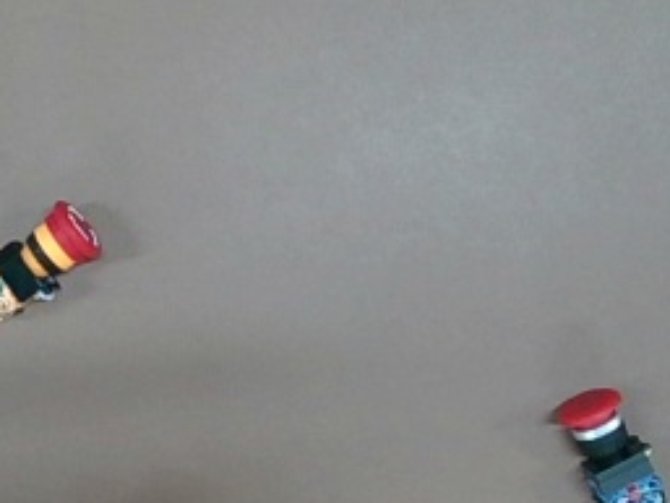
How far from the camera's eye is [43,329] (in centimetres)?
59.0

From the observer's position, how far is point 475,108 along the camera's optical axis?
0.601 meters

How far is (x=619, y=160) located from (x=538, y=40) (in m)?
0.083

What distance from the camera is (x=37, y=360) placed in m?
0.590

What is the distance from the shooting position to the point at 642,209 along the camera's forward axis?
60.7 cm

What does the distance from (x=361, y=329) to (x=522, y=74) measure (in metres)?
0.172

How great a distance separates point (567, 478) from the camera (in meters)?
0.608

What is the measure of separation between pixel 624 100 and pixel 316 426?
258 millimetres

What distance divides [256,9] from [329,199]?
114 mm

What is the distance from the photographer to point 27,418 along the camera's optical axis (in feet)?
1.938

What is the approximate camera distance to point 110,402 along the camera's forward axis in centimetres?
59.3

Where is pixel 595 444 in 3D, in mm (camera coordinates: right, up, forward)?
(151, -112, 585)

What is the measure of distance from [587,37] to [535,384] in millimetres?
200

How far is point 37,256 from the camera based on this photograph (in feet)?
1.848

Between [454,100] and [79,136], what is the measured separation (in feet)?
0.711

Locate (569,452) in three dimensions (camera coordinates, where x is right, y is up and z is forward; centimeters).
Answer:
(14.1, -12.2, 60.8)

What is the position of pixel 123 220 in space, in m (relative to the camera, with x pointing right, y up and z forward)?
(-0.124, 0.018, 0.592)

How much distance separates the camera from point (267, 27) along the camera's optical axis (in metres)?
0.594
